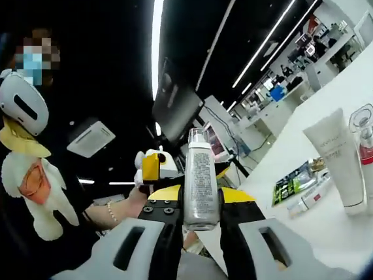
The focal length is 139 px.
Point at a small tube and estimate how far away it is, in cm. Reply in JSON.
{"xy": [309, 199], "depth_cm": 19.4}
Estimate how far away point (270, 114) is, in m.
2.703
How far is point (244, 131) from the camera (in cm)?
377.3
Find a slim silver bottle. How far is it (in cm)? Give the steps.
Position in the image: (199, 176)
Endpoints: (184, 179), (216, 179)
Size in the image = 216 − 184 = 32 px
Actual size ≈ 2.6 cm
Distance from the camera = focal length × actual size ÷ size in the image = 139 × 2.6 ÷ 32 = 11.3 cm
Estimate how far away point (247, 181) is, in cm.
61.9
